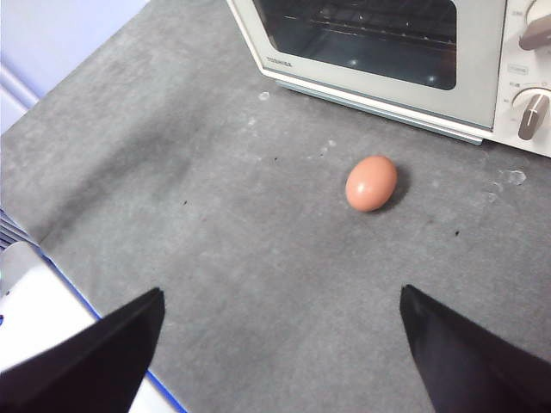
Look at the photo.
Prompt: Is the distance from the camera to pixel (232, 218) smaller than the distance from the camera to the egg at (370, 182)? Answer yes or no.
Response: no

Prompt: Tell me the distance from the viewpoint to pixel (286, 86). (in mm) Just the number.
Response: 513

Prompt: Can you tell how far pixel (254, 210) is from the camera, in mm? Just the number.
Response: 429

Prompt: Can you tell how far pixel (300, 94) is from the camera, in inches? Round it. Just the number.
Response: 20

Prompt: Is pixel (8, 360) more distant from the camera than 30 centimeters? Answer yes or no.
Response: yes

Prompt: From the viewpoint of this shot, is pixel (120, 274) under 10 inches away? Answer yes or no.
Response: no

